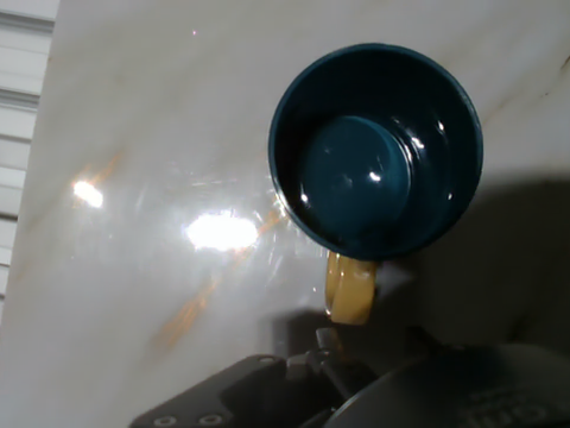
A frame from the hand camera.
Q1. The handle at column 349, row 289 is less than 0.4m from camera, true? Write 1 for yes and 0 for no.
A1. 1

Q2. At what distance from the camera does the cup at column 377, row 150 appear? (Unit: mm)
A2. 306mm

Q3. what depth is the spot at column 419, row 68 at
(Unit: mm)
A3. 212mm

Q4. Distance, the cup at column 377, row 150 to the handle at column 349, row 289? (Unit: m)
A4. 0.112m

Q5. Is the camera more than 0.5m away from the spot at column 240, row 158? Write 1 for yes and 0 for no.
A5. 0

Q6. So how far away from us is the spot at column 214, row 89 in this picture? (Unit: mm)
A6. 310mm

